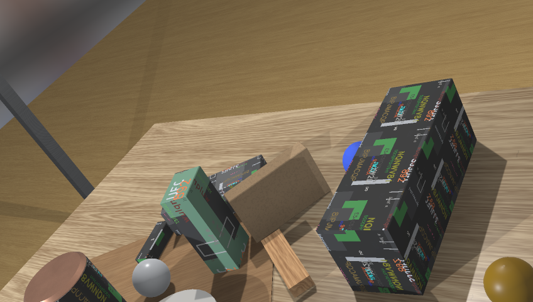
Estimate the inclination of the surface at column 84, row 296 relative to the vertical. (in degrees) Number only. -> 0
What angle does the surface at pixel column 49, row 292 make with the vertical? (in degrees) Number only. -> 89
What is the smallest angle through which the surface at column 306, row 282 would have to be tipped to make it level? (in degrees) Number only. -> 89
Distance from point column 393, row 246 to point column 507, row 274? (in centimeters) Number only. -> 8.7
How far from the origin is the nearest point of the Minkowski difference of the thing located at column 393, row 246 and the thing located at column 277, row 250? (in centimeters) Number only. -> 4.4
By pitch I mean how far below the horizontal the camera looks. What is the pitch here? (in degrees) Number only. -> 28
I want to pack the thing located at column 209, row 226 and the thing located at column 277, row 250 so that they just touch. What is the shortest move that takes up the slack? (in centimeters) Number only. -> 2.9
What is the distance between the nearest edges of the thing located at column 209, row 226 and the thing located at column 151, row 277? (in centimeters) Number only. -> 4.9
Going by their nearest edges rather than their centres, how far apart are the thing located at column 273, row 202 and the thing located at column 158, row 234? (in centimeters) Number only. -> 13.0
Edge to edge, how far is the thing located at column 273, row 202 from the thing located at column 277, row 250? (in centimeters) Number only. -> 1.8
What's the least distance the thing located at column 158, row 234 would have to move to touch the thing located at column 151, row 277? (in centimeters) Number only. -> 2.9
